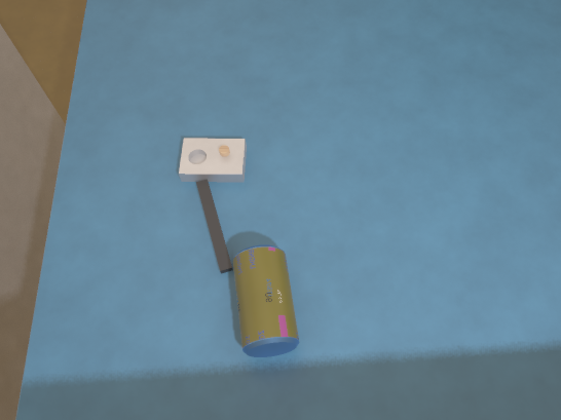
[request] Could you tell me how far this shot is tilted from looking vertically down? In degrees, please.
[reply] 30
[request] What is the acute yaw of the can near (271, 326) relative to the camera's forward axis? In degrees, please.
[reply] 3
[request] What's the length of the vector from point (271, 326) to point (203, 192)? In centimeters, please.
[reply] 24
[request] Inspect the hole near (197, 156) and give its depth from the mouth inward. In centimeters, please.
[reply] 1
